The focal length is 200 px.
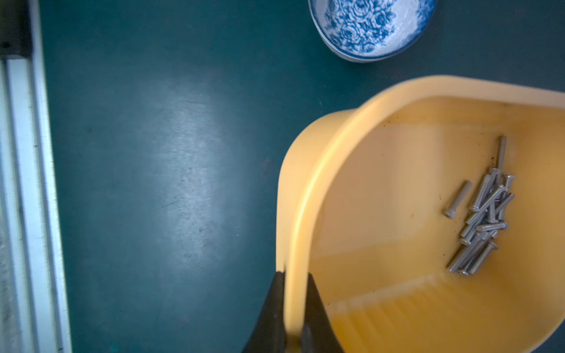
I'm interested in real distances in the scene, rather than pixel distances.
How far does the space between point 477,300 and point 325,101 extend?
0.235 m

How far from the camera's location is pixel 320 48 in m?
0.245

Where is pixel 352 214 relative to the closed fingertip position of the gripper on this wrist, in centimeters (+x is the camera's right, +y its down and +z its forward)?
(4.9, -2.1, 5.7)

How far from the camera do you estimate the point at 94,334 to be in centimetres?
24.9

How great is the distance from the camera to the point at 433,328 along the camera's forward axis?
15.5cm

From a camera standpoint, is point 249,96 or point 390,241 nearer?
point 390,241

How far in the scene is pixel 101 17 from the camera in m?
0.238

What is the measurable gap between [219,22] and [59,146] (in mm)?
241

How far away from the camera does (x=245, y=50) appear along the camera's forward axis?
0.798 ft

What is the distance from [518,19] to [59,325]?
0.681 m

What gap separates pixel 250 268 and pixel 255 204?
0.247ft

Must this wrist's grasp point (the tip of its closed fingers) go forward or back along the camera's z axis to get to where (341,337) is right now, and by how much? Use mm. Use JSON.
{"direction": "forward", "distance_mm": 49}

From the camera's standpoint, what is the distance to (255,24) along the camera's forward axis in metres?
0.242

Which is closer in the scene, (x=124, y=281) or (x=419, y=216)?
(x=419, y=216)

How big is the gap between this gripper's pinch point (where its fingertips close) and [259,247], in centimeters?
16.2

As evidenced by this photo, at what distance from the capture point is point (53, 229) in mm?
243

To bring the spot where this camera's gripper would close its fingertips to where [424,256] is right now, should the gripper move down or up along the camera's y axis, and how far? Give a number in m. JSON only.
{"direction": "down", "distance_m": 0.023}

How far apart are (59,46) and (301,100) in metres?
0.298

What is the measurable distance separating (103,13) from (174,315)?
35.5 cm

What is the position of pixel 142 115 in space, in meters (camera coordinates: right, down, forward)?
(-0.177, -0.066, 0.242)

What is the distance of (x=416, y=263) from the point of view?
184 millimetres

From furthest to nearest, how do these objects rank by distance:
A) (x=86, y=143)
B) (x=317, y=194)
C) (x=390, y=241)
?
(x=86, y=143), (x=390, y=241), (x=317, y=194)

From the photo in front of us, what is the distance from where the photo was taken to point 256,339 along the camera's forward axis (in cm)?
5.8

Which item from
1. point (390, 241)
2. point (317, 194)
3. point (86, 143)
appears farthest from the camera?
point (86, 143)

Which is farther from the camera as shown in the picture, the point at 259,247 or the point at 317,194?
the point at 259,247

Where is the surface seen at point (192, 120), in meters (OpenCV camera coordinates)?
(-0.116, -0.060, 0.244)

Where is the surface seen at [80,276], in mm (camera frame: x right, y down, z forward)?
(-257, 120, 246)
